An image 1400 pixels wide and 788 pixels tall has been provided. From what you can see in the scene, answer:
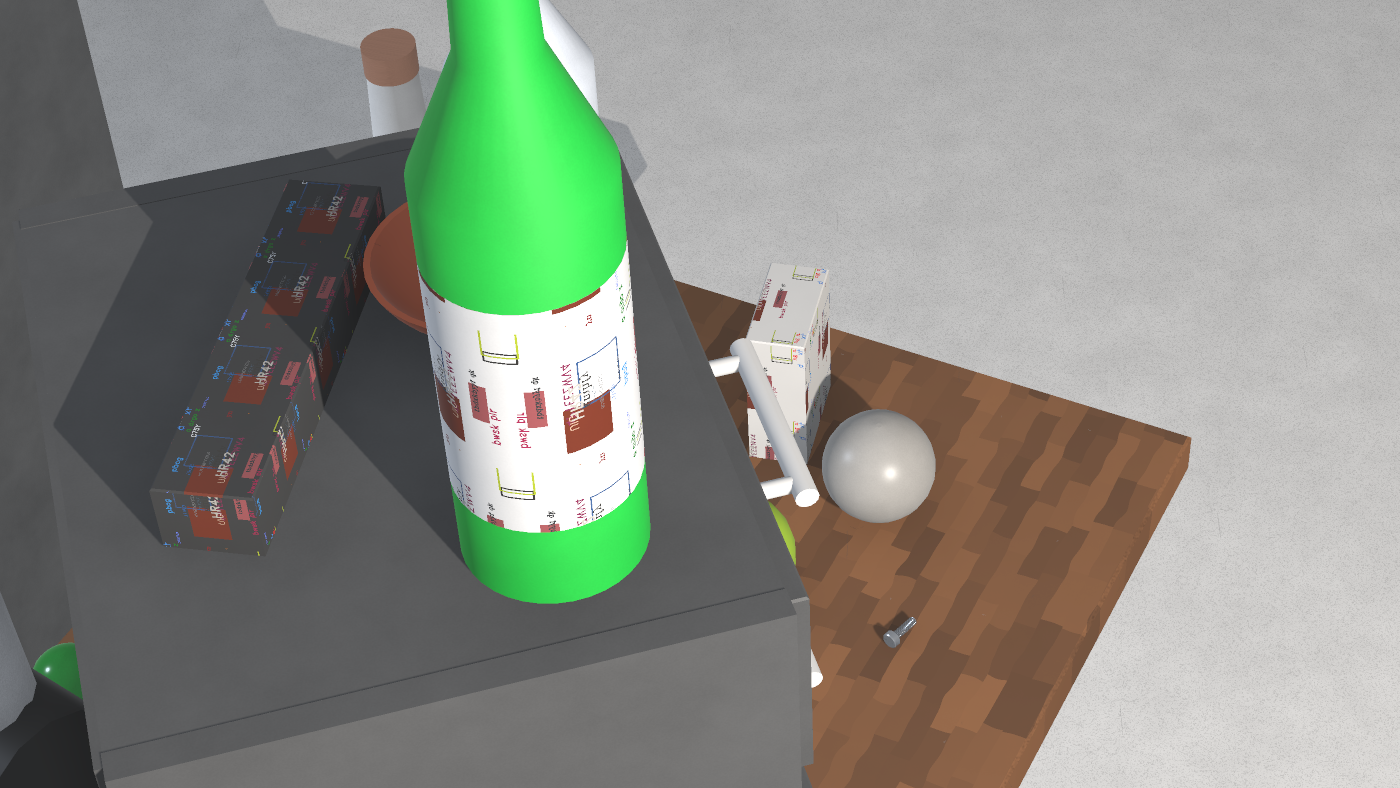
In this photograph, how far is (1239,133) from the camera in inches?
119.09

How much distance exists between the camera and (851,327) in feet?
9.243

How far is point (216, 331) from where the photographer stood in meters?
1.166

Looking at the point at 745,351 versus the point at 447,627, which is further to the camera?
the point at 745,351

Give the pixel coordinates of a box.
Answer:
(269, 373)

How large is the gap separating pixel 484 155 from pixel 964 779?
0.652m

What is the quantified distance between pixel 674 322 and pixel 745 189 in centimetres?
182.2

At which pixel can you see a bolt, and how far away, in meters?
(899, 632), 1.517 meters

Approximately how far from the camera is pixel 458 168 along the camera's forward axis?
35.81 inches

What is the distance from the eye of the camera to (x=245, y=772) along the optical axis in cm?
100.4

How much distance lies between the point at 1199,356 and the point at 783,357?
50.37 inches

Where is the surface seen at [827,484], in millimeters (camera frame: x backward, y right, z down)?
(-1568, 74, 53)

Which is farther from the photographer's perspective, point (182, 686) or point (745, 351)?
point (745, 351)

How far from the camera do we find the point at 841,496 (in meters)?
1.559

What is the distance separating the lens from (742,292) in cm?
286.5

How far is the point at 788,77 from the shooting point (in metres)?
3.138

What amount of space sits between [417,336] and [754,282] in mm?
1731

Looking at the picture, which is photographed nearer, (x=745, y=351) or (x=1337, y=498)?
(x=745, y=351)

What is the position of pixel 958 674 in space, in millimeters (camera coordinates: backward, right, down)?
(-1501, 145, 157)
